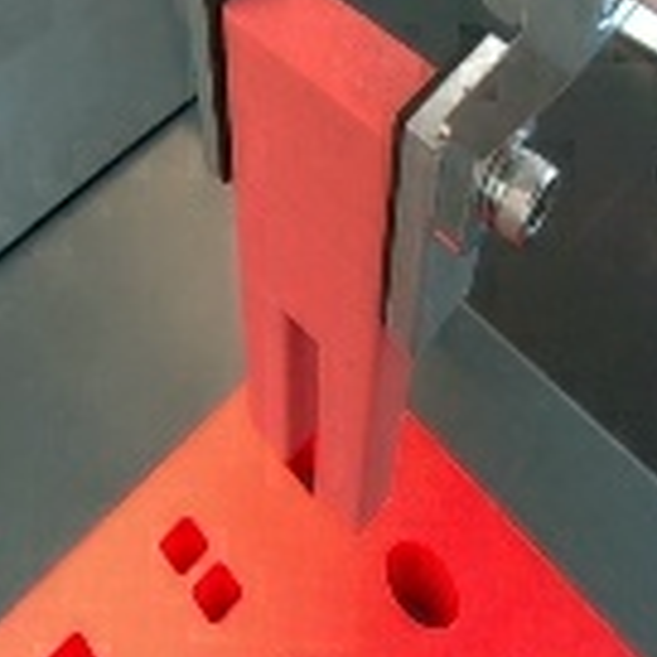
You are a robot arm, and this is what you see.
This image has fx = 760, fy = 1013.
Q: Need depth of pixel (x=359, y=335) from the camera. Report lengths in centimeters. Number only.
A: 14.2
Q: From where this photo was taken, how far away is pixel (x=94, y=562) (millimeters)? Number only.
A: 344
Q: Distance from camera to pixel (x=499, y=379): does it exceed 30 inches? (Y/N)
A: N
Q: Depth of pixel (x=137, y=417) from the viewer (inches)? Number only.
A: 17.4
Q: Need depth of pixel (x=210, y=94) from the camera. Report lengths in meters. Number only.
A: 0.139
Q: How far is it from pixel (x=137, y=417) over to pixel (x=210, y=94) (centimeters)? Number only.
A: 32.5
